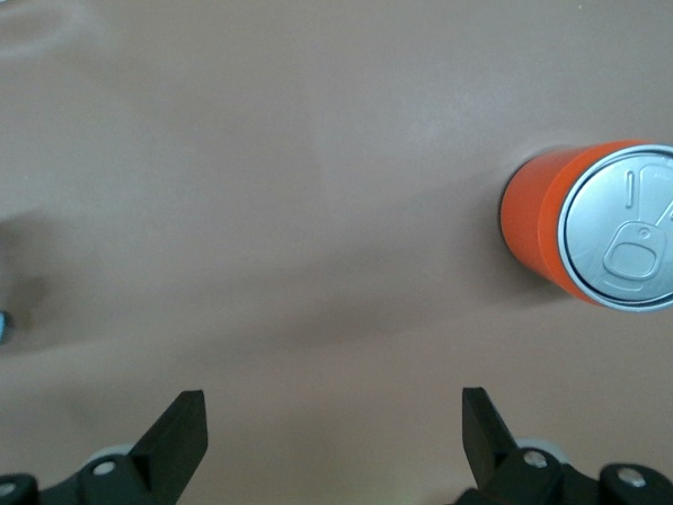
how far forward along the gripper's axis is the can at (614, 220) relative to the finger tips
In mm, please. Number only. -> 262
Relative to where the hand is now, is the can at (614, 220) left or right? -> right
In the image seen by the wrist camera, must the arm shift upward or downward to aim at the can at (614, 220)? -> up
